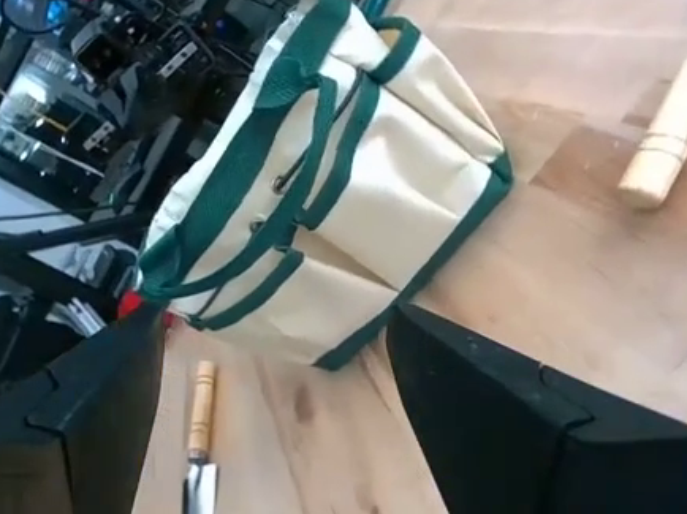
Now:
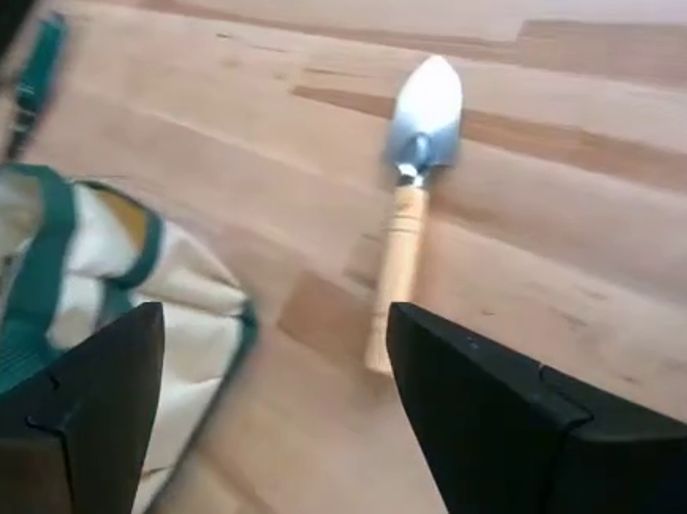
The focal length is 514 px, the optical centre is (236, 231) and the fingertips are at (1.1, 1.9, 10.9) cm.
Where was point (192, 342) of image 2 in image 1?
[434, 158]
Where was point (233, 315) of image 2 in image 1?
[484, 161]
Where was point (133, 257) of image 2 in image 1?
[385, 54]
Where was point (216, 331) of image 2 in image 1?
[462, 162]
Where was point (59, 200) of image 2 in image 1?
out of view
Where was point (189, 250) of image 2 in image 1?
[442, 70]
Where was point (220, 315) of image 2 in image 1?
[470, 153]
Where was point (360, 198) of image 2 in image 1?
[666, 44]
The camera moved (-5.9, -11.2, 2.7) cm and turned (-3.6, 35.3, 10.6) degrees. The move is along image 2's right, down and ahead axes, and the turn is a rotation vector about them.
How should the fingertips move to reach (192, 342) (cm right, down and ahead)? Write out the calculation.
Match in image 1: (434, 158)
Lens distortion: small
Corrected for the turn = (434, 158) rotated by (3.6, -35.3, -10.6) degrees = (88, 122)
Parallax in y = 122 - 342 = -220 px
Pixels from centre = 122 - 231 = -109 px
Depth = (focal length × move down - pixels from centre × move ahead) / parallax = (514 × (-11.2) - (-109) × 2.7) / (-220) = (-5756.8 - (-294.3)) / (-220) = -5462.5 / (-220) = 24.8 cm
Right of the camera = (x - centre x) × depth / focal length = (192 - 236) × 24.8 / 514 = -2.1 cm
Down from the camera = (y - centre y) × depth / focal length = (342 - 231) × 24.8 / 514 = 5.4 cm
From the fingertips = (right, down, depth) - fingertips = (-2.1, 5.4, 24.8) - (1.1, 1.9, 10.9) = (-3.2, 3.5, 13.9) cm
Would the fingertips close on that exact spot? no
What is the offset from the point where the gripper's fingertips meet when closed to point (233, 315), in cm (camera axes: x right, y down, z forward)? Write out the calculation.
Match in image 1: (484, 161)
Lens distortion: small
Corrected for the turn = (484, 161) rotated by (3.6, -35.3, -10.6) degrees = (133, 121)
Parallax in y = 121 - 315 = -194 px
Pixels from centre = 121 - 231 = -110 px
Depth = (focal length × move down - pixels from centre × move ahead) / parallax = (514 × (-11.2) - (-110) × 2.7) / (-194) = (-5756.8 - (-297)) / (-194) = -5459.8 / (-194) = 28.1 cm
Right of the camera = (x - centre x) × depth / focal length = (233 - 236) × 28.1 / 514 = -0.2 cm
Down from the camera = (y - centre y) × depth / focal length = (315 - 231) × 28.1 / 514 = 4.6 cm
From the fingertips = (right, down, depth) - fingertips = (-0.2, 4.6, 28.1) - (1.1, 1.9, 10.9) = (-1.3, 2.7, 17.2) cm
Would the fingertips close on that exact spot? no
